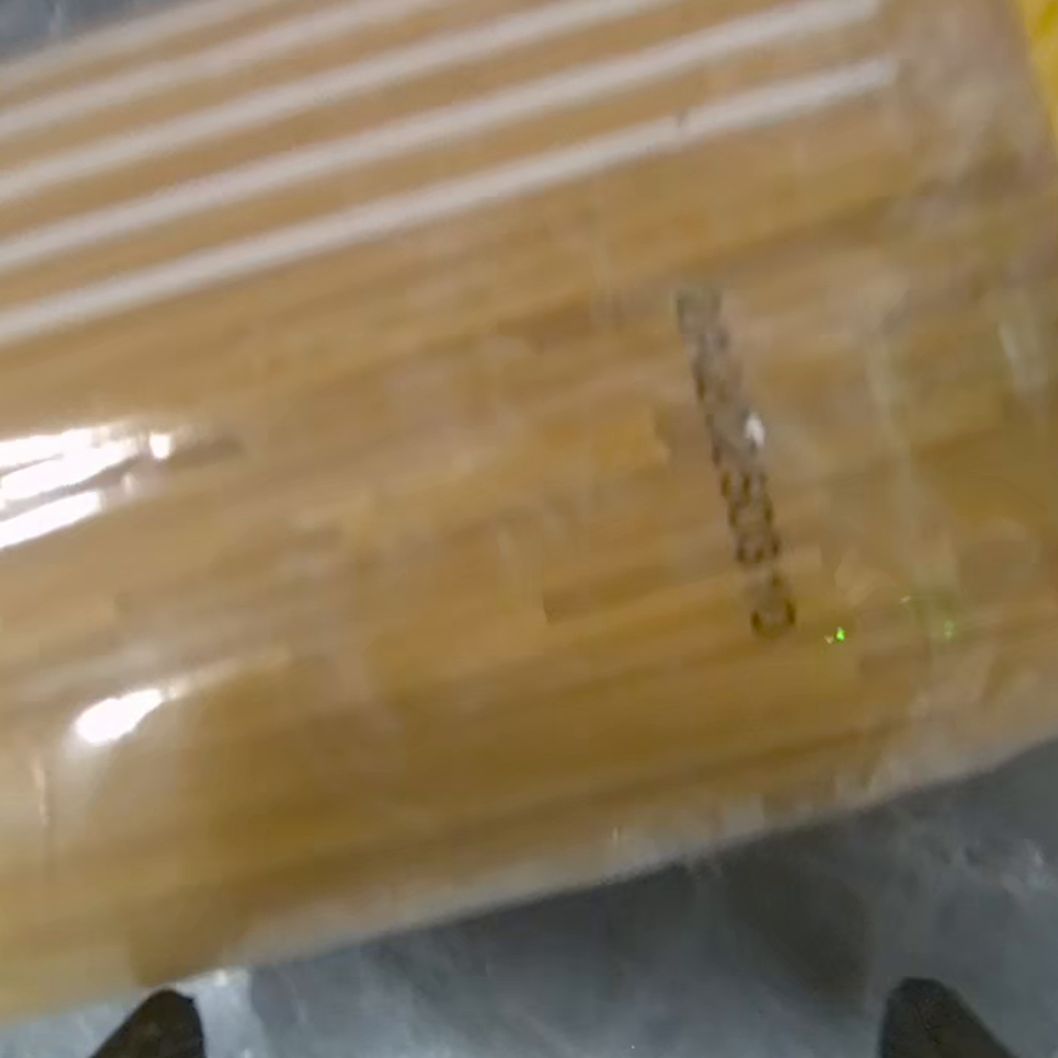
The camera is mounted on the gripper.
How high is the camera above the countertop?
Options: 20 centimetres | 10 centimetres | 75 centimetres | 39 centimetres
10 centimetres
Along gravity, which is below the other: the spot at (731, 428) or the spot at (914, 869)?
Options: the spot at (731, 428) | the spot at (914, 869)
the spot at (914, 869)
